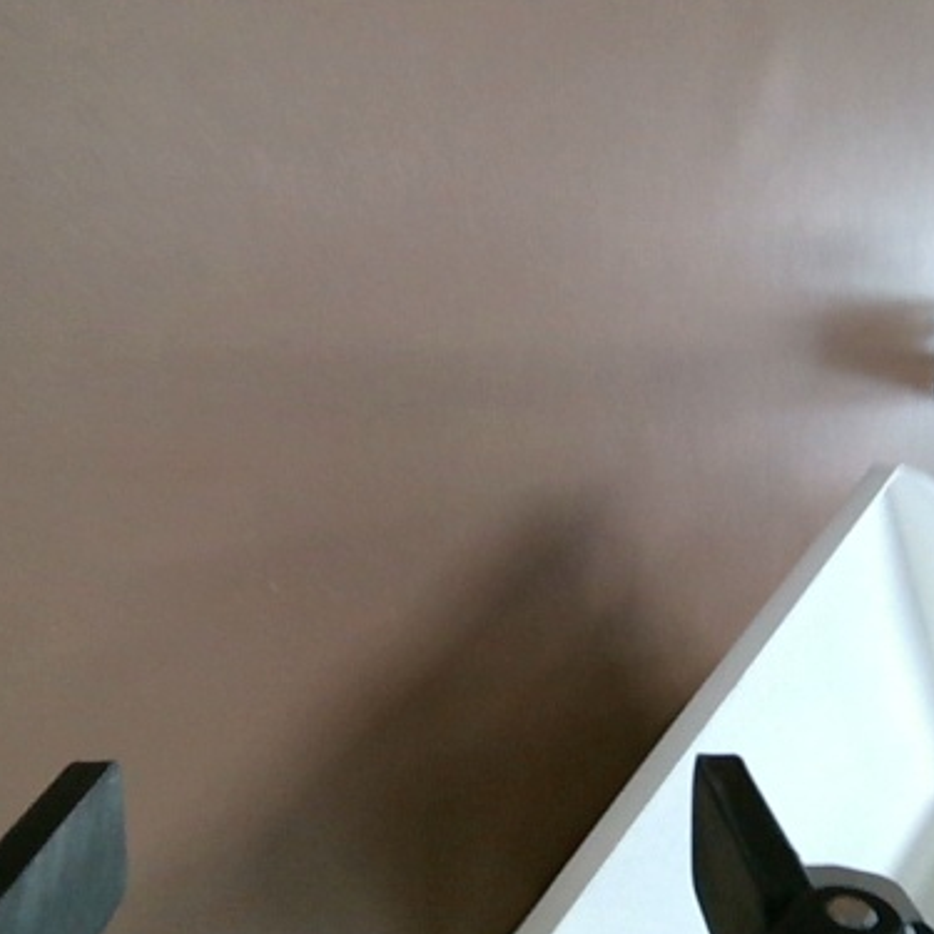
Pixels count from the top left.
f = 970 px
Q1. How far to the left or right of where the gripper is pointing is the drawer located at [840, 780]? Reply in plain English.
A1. From here, 0.184 m to the right.

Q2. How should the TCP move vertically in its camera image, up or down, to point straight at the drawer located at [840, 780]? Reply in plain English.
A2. I'd say down.

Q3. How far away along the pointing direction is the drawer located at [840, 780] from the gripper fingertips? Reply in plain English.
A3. 0.281 m or so.

